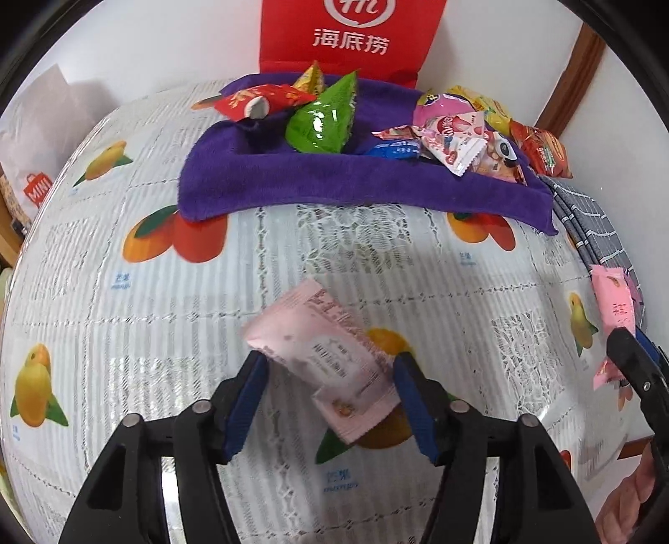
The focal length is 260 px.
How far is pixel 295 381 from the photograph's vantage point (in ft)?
0.395

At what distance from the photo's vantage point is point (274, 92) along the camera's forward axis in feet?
0.509

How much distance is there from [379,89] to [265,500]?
412 millimetres

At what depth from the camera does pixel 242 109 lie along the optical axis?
0.149 m

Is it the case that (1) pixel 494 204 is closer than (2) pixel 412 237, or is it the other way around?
(2) pixel 412 237

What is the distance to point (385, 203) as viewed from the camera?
177 millimetres

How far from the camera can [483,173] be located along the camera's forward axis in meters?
0.206

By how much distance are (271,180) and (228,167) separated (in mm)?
29

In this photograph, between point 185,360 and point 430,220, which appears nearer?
point 185,360

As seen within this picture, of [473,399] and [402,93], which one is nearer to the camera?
[473,399]

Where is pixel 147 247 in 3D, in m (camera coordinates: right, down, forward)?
(-0.122, -0.029, 0.139)

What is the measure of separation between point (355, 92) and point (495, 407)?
252 mm

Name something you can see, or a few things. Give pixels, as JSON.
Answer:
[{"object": "worktop", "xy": [104, 260]}]

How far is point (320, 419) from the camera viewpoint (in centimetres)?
11.3

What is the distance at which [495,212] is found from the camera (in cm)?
19.8

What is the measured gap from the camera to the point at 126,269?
129mm

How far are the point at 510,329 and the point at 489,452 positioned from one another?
12.4cm

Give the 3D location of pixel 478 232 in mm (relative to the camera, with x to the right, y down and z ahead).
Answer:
(125, -48, 186)
